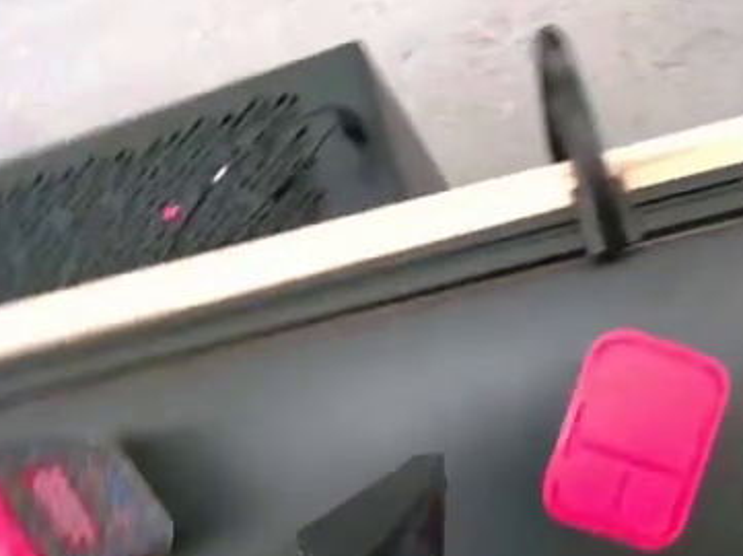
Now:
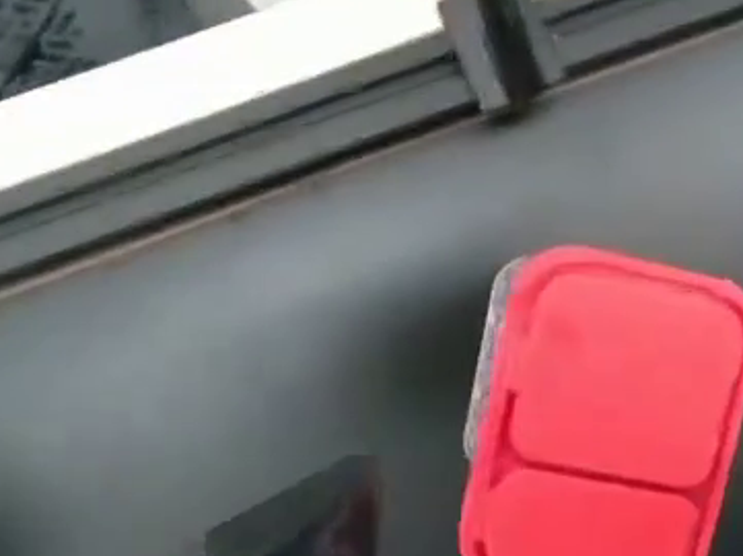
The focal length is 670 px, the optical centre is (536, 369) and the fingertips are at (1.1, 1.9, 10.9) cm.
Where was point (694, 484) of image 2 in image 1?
[680, 468]
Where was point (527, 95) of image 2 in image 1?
[618, 247]
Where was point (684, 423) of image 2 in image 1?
[675, 432]
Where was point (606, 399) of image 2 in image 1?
[633, 414]
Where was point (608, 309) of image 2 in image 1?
[637, 365]
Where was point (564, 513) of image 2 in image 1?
[604, 477]
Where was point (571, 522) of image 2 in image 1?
[607, 483]
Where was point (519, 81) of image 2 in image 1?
[613, 238]
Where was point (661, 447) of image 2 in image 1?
[662, 446]
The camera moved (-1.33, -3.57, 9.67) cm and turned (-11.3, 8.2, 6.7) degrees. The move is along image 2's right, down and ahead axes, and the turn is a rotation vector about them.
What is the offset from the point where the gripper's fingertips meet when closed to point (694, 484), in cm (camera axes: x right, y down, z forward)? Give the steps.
Same point in image 1: (680, 468)
Lens distortion: small
With the camera's turn undone = (680, 468) rotated by (11.3, -8.2, -6.7) degrees = (584, 323)
Shift in y = 323 - 484 = -161 px
Pixels from centre = 323 - 369 = -46 px
Depth = (focal length * move down - pixels from centre * move ahead) / shift = (670 * (-3.57) - (-46) * 9.67) / (-161) = (-2391.9 - (-444.82)) / (-161) = -1947.08 / (-161) = 12.1 cm
Right of the camera = (x - centre x) * depth / focal length = (694 - 536) * 12.1 / 670 = 2.9 cm
Down from the camera = (y - centre y) * depth / focal length = (484 - 369) * 12.1 / 670 = 2.1 cm
Offset = (right, down, depth) - fingertips = (2.9, 2.1, 12.1) - (1.1, 1.9, 10.9) = (1.8, 0.2, 1.2) cm
Between the fingers? maybe
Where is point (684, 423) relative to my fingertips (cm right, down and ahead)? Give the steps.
Same point in image 1: (675, 432)
Lens distortion: small
With the camera's turn undone = (675, 432) rotated by (11.3, -8.2, -6.7) degrees = (576, 289)
Shift in y = 289 - 423 = -134 px
Pixels from centre = 289 - 369 = -80 px
Depth = (focal length * move down - pixels from centre * move ahead) / shift = (670 * (-3.57) - (-80) * 9.67) / (-134) = (-2391.9 - (-773.6)) / (-134) = -1618.3 / (-134) = 12.1 cm
Right of the camera = (x - centre x) * depth / focal length = (684 - 536) * 12.1 / 670 = 2.7 cm
Down from the camera = (y - centre y) * depth / focal length = (423 - 369) * 12.1 / 670 = 1.0 cm
Offset = (right, down, depth) - fingertips = (2.7, 1.0, 12.1) - (1.1, 1.9, 10.9) = (1.6, -0.9, 1.2) cm
Between the fingers? maybe
